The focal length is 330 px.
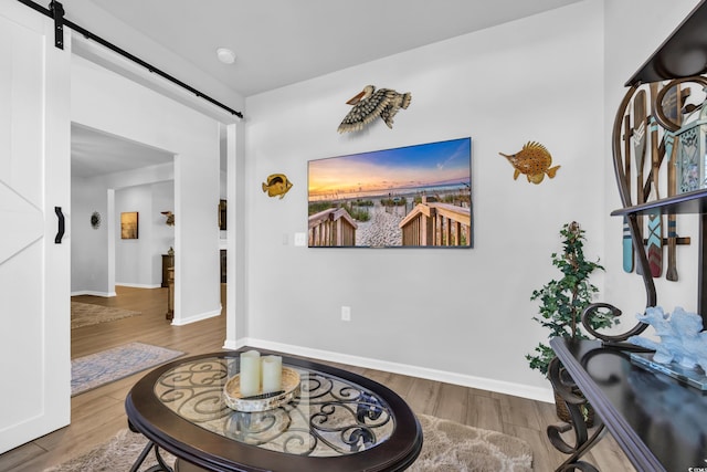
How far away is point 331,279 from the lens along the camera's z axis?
2.92 metres

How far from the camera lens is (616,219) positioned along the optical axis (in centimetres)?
184

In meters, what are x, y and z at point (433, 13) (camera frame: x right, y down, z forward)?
(0.55, -1.52, 2.24)

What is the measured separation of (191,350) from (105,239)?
16.9 ft

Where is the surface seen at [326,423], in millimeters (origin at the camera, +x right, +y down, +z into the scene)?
(-93, 647, 1126)

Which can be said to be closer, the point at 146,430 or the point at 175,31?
the point at 146,430

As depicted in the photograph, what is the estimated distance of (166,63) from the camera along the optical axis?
103 inches

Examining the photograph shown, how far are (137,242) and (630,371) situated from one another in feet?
29.7

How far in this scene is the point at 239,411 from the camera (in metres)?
1.20

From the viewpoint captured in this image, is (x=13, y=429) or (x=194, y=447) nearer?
(x=194, y=447)

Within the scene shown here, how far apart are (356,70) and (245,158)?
1420mm

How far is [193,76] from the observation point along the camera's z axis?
112 inches

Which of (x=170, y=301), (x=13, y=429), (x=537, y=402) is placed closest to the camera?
(x=13, y=429)

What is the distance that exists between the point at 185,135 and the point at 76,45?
2.51m

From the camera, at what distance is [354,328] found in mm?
2828

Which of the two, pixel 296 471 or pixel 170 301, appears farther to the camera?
pixel 170 301

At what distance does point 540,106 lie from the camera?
221cm

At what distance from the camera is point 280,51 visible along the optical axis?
2.66 metres

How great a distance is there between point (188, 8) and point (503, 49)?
219cm

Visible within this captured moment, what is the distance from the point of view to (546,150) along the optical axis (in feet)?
7.19

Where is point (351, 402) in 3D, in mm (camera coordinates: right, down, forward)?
(-6, 642, 1259)

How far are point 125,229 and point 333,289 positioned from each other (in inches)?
285

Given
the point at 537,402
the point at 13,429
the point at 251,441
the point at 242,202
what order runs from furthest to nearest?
1. the point at 242,202
2. the point at 537,402
3. the point at 13,429
4. the point at 251,441
